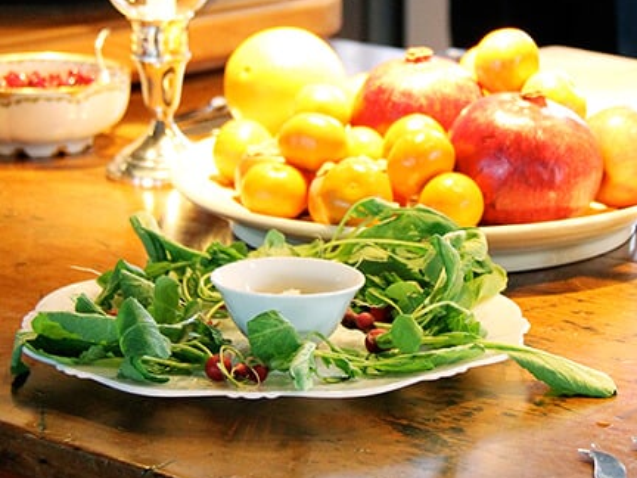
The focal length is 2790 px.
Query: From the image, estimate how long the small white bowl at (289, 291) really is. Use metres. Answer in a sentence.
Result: The length of the small white bowl at (289, 291) is about 0.08 meters.
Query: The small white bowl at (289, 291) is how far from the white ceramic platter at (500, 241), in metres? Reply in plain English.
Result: Straight-line distance, the white ceramic platter at (500, 241) to the small white bowl at (289, 291): 0.22 meters.
